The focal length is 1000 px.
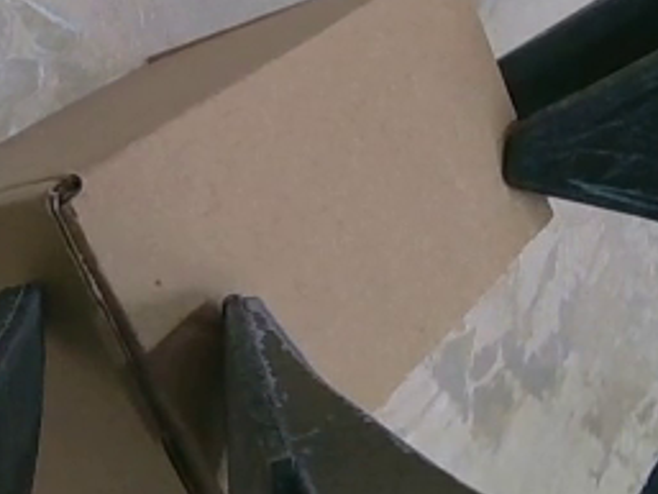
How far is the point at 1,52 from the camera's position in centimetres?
23.6

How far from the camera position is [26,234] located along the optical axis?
13.6cm

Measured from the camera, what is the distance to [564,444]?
40.7 centimetres

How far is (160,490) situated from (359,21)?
8.6 centimetres

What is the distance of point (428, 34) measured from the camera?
190 millimetres

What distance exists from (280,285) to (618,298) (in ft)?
1.047

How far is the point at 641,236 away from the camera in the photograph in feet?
1.532

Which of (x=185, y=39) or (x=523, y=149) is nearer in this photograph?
(x=523, y=149)

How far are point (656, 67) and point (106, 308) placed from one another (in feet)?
0.395

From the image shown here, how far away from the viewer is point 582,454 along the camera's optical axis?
416 millimetres

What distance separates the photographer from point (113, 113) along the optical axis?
18.2cm

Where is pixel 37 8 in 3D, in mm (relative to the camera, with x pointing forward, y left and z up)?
(244, 74, 61)

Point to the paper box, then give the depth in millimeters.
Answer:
(298,170), 162 millimeters

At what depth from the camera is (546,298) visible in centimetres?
40.6

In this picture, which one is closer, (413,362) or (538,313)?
(413,362)

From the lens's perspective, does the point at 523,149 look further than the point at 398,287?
Yes

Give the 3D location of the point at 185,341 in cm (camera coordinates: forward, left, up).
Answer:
(14.2, 2.1, -1.3)

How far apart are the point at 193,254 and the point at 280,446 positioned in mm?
58
